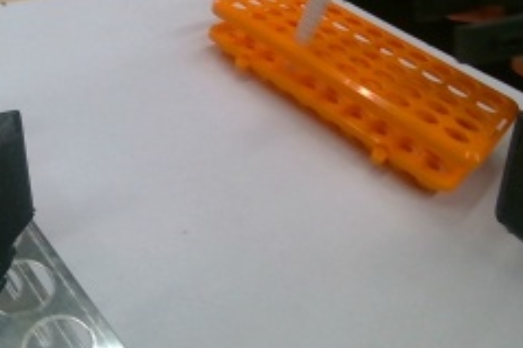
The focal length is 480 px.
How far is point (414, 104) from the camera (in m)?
0.342
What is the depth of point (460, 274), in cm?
28.9
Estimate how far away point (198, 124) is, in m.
0.349
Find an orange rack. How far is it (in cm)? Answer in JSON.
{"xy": [427, 120], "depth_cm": 33.7}
